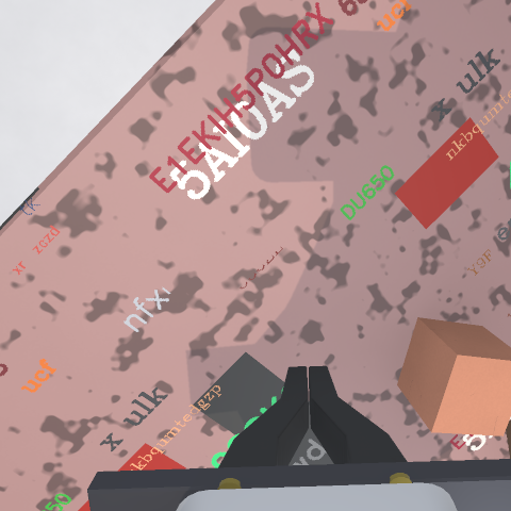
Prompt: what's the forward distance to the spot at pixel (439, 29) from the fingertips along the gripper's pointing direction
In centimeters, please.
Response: 2.3 cm forward.

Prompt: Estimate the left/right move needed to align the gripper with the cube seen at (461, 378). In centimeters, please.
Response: I'd say 5.0 cm to the right.

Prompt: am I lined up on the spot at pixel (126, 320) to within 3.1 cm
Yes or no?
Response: no

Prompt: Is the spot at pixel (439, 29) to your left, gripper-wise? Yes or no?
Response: no

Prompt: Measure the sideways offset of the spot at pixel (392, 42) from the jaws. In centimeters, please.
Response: 2.7 cm to the right.

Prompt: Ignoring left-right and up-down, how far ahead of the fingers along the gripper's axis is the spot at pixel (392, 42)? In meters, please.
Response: About 0.020 m along the axis.

